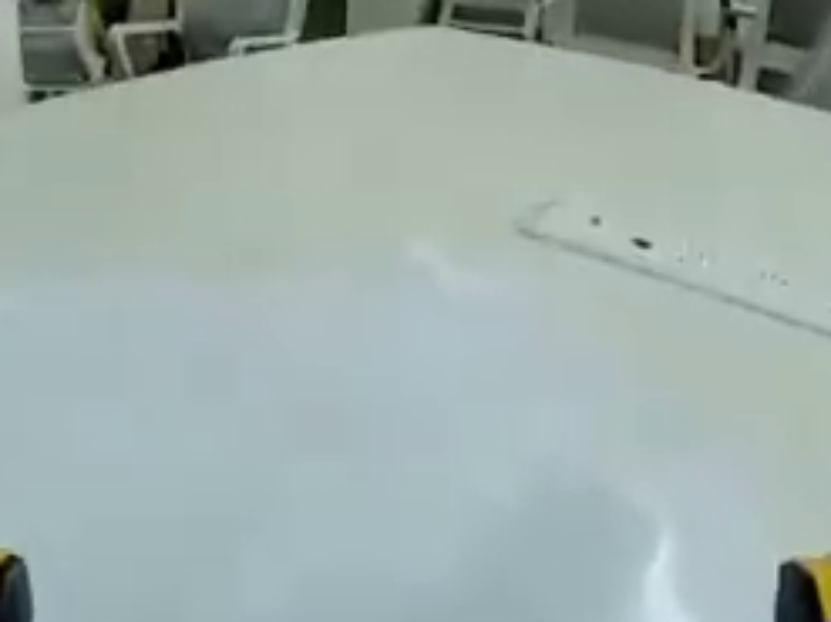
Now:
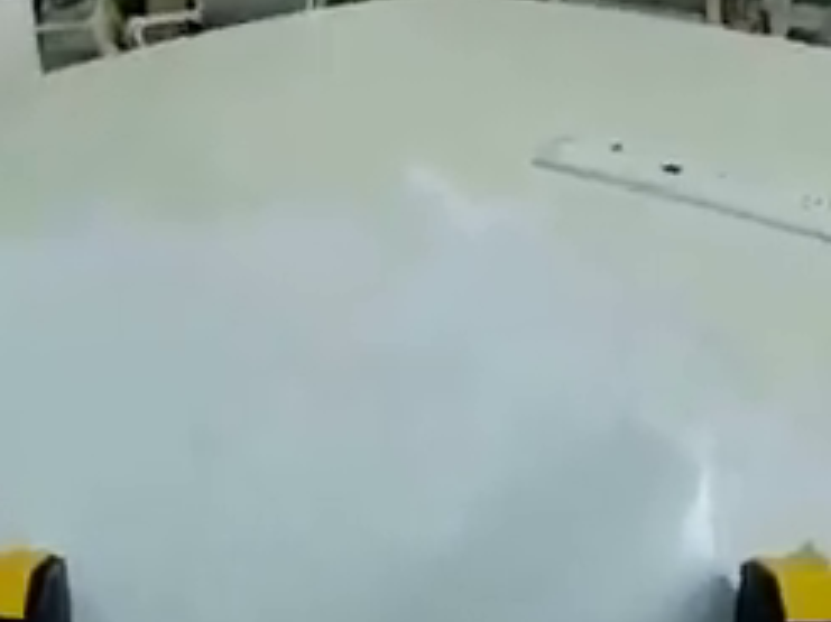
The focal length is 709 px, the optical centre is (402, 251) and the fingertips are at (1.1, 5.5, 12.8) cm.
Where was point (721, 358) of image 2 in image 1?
[681, 429]
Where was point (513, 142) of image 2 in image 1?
[492, 204]
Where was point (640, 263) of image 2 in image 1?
[615, 337]
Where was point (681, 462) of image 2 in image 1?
[642, 526]
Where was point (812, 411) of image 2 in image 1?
[755, 479]
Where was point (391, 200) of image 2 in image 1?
[377, 262]
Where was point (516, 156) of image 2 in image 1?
[496, 220]
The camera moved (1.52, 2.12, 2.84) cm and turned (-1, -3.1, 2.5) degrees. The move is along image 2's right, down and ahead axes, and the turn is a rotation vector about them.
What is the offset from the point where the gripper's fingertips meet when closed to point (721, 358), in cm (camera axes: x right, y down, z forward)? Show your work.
Same point in image 1: (681, 429)
Lens distortion: too large to triangulate
Estimated depth ~ 18.1 cm
Right of the camera ~ 8.9 cm
Down from the camera ~ 3.0 cm
From the fingertips = (right, down, depth) - fingertips = (8.9, 3.0, 18.1) - (1.1, 5.5, 12.8) = (7.8, -2.5, 5.3) cm
Is that point where the fingertips would close? no
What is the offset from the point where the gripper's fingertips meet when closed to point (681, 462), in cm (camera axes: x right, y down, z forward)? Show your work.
Same point in image 1: (642, 526)
Lens distortion: too large to triangulate
Estimated depth ~ 14.5 cm
Right of the camera ~ 6.2 cm
Down from the camera ~ 4.7 cm
From the fingertips = (right, down, depth) - fingertips = (6.2, 4.7, 14.5) - (1.1, 5.5, 12.8) = (5.1, -0.8, 1.7) cm
Is that point where the fingertips would close? no
